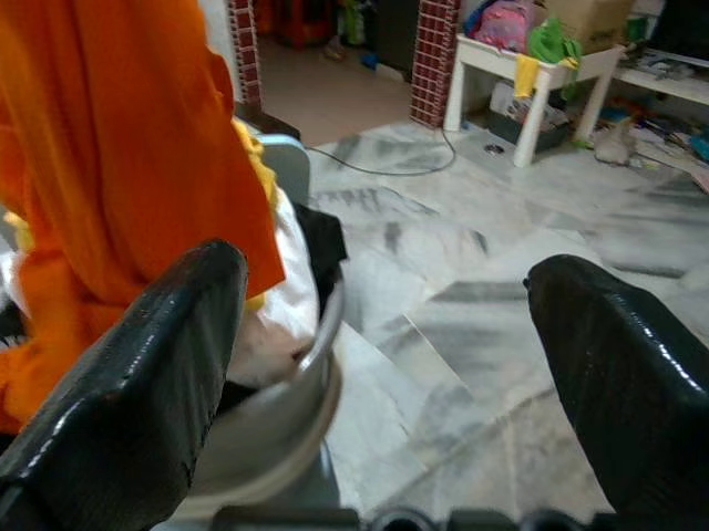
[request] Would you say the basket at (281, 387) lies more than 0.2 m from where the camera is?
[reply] yep
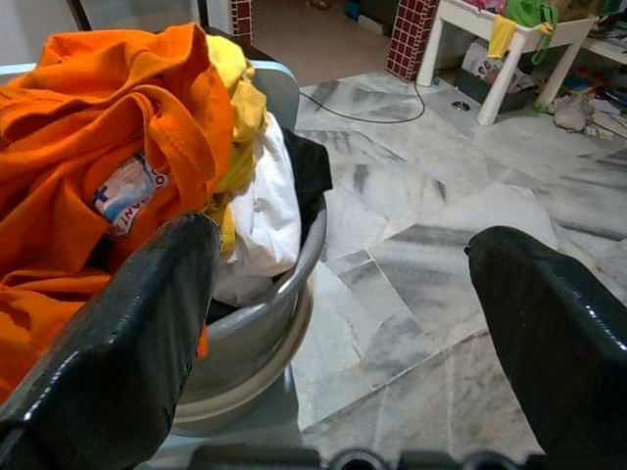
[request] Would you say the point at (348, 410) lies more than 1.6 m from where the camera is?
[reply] nope
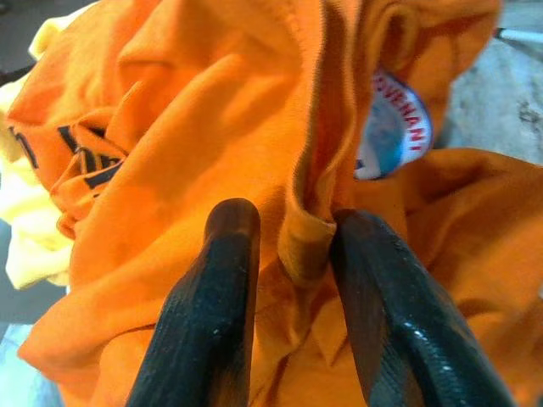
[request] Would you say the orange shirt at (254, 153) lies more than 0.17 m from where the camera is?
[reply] nope
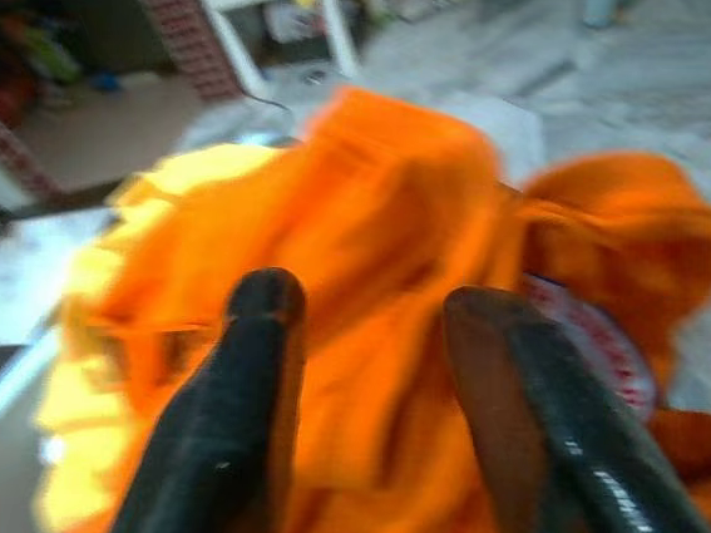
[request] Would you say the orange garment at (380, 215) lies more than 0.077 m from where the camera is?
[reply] yep
